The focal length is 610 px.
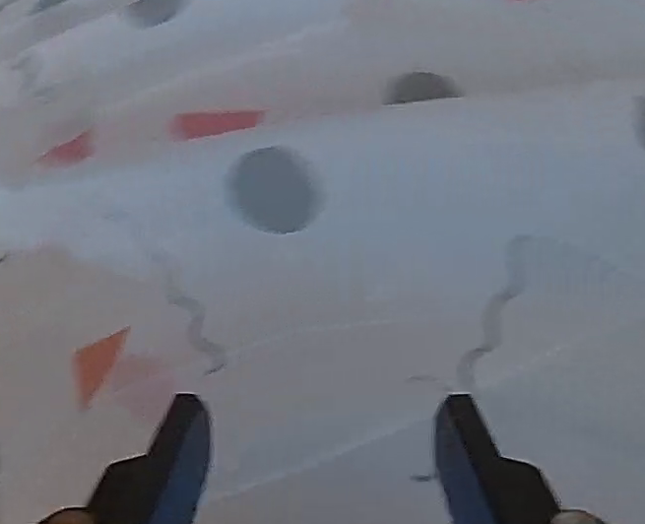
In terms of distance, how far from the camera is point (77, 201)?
225 mm

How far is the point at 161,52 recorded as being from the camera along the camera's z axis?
257 millimetres

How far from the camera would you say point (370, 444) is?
0.182 m

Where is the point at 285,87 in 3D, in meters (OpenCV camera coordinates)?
(-0.016, -0.076, 0.255)

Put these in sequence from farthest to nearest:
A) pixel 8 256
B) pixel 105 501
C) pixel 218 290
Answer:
pixel 8 256 → pixel 218 290 → pixel 105 501

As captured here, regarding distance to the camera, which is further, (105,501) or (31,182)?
(31,182)

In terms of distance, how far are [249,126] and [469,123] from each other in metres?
0.102

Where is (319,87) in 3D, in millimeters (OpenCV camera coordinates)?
(-1, -75, 253)

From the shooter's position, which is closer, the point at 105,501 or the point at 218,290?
the point at 105,501

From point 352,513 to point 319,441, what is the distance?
0.025m

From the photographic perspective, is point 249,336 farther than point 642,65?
No

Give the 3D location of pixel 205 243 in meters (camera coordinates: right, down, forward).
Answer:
(-0.043, -0.006, 0.217)

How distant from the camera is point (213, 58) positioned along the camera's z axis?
0.852 ft

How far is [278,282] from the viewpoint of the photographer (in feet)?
0.693

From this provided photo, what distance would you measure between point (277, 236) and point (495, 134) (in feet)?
0.266

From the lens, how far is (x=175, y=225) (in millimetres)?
218

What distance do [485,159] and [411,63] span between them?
0.089 metres

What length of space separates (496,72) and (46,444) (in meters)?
0.235

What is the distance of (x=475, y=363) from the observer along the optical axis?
18.6 centimetres

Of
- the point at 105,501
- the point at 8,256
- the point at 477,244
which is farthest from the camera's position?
the point at 8,256

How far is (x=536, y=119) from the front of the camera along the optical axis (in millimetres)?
174

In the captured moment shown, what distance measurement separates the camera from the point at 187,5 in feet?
0.826

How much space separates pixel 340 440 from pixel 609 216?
0.364 feet
